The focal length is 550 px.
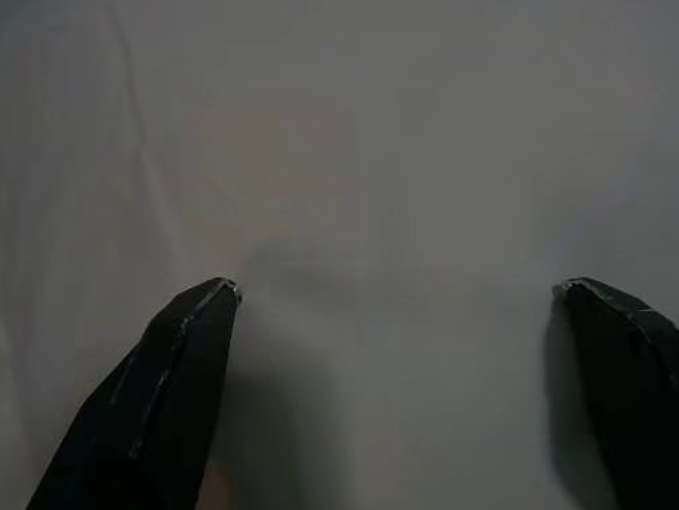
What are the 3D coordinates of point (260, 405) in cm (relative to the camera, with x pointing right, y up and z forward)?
(-1.5, -2.8, 10.5)

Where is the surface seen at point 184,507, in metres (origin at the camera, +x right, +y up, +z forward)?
(-0.022, -0.037, 0.082)

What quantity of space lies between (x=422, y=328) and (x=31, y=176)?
0.113 m

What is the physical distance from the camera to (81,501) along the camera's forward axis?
6.5 centimetres

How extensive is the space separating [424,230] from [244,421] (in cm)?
5.3

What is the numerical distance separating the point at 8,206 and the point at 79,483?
0.352ft

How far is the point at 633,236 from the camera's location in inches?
4.52

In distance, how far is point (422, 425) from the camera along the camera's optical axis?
0.329 ft

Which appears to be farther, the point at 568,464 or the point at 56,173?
the point at 56,173

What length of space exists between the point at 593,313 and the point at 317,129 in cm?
7.5

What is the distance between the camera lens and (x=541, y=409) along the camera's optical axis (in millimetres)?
100

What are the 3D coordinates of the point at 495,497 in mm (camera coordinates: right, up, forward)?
(27, -41, 94)

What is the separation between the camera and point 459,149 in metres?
0.127

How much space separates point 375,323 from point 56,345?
70 millimetres

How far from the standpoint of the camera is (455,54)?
143 mm

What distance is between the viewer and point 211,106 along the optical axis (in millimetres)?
143

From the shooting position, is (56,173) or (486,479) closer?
(486,479)

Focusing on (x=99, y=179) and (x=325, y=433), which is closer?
(x=325, y=433)

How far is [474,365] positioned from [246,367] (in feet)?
0.144

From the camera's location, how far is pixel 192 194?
0.130 m

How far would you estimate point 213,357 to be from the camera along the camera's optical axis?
0.094 meters
